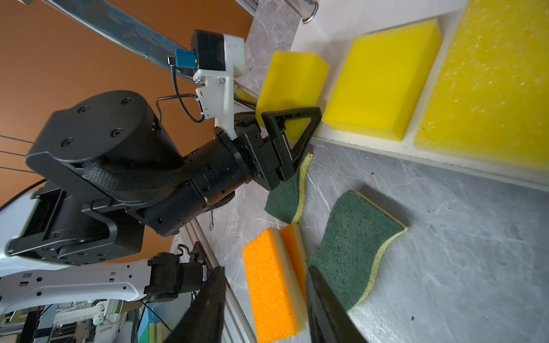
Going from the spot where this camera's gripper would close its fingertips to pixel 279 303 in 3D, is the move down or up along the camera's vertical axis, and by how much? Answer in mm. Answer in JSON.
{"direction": "down", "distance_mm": 104}

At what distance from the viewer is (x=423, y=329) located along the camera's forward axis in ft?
0.58

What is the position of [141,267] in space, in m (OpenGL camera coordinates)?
(-0.257, -0.193, -0.392)

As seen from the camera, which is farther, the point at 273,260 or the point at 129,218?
the point at 273,260

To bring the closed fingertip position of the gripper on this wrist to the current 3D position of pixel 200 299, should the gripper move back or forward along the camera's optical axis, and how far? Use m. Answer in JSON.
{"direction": "back", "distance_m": 0.023}

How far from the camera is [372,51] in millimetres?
177

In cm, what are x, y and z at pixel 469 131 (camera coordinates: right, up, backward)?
(12.6, 2.0, -12.0)

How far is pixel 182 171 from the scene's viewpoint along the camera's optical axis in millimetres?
160

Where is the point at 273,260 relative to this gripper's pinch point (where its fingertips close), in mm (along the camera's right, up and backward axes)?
(8, -65, -159)

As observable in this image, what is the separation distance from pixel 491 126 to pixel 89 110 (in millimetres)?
247

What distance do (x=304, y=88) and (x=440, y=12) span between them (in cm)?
12.5

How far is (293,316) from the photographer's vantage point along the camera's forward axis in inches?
8.50

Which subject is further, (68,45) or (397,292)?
(68,45)

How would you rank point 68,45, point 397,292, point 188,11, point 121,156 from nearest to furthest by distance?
point 121,156 < point 397,292 < point 68,45 < point 188,11

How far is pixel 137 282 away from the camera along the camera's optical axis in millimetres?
374

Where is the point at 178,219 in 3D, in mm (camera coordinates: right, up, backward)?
(-82, -46, -175)

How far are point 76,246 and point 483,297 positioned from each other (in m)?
0.33

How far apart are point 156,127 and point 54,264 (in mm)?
164

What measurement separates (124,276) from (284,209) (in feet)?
1.07

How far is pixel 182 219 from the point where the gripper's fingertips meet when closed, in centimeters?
11.4

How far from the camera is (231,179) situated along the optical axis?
191 mm

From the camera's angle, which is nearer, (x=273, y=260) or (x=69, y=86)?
(x=273, y=260)

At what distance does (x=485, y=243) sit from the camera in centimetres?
16.1

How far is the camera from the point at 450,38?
0.15 metres

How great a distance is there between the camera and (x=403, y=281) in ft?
0.64

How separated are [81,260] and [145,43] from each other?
0.655ft

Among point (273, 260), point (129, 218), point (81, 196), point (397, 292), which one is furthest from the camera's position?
point (273, 260)
